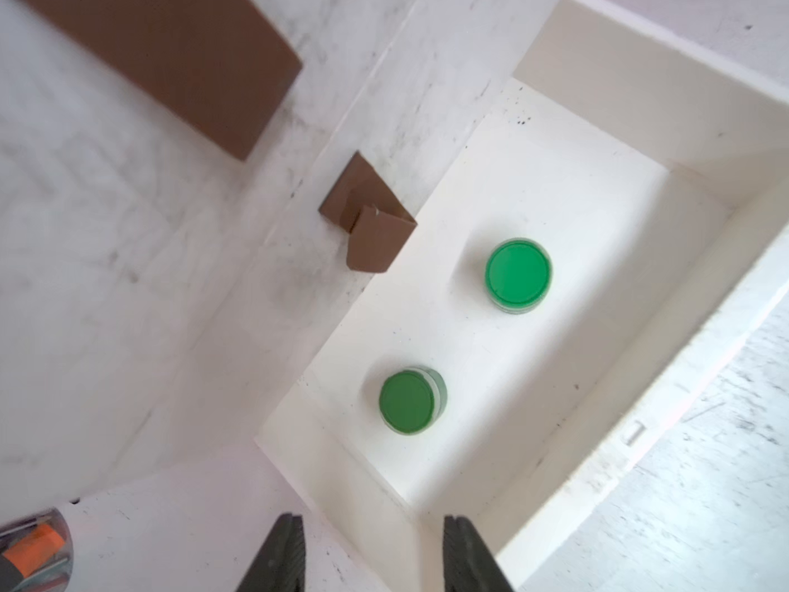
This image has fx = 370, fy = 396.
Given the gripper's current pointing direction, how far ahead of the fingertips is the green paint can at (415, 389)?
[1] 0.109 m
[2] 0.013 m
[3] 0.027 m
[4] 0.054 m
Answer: [1] 0.109 m
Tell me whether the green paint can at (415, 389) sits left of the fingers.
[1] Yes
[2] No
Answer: [2] No
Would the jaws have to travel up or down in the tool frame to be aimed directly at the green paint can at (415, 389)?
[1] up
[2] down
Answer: [2] down
